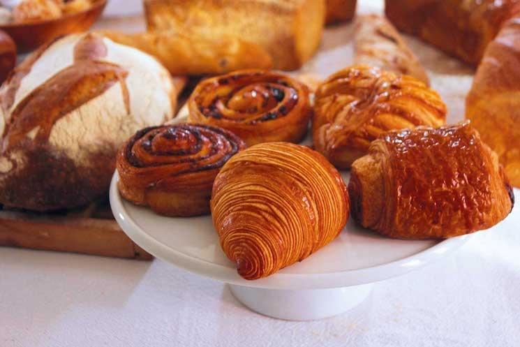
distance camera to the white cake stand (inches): 22
